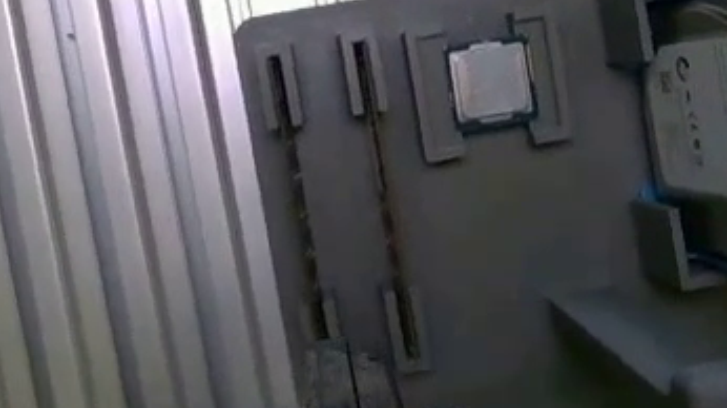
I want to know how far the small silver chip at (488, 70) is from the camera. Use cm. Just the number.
35.1
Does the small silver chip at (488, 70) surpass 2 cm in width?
Yes.
